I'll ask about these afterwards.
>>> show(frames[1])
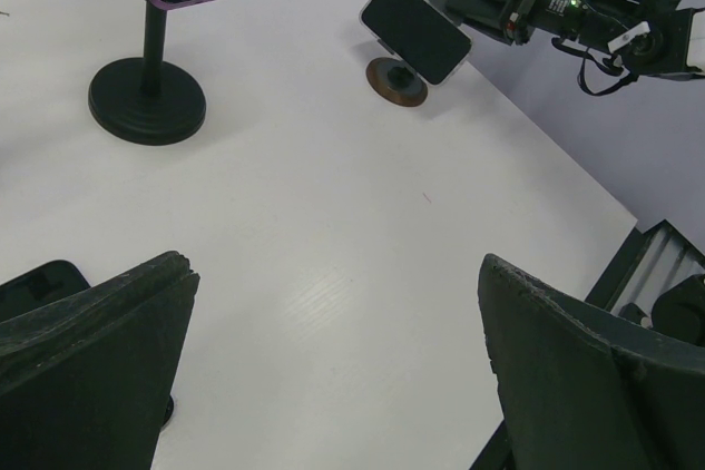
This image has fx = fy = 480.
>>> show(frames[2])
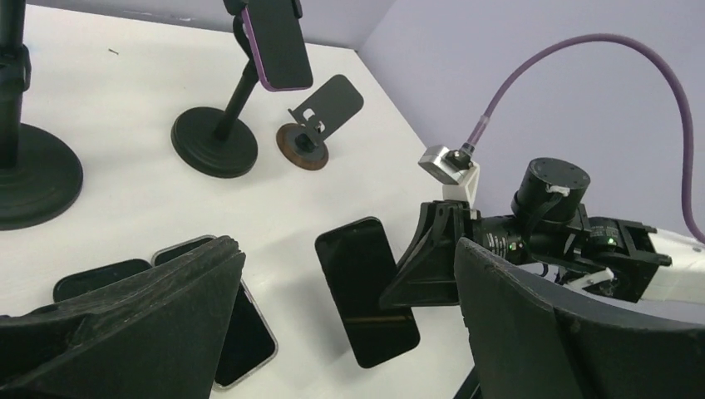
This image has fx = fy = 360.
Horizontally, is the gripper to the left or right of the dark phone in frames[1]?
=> right
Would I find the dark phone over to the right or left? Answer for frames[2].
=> left
